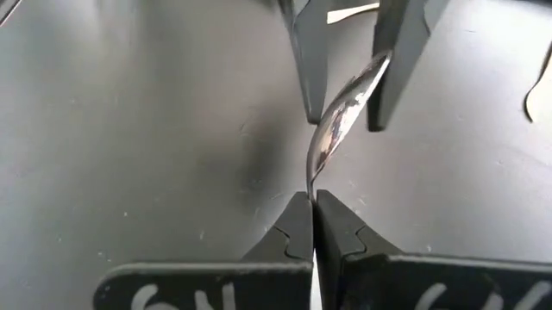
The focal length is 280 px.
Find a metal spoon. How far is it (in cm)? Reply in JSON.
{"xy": [346, 107], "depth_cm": 10.4}
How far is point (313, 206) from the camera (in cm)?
9.6
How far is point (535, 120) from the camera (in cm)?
30.8
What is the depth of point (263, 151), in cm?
23.6
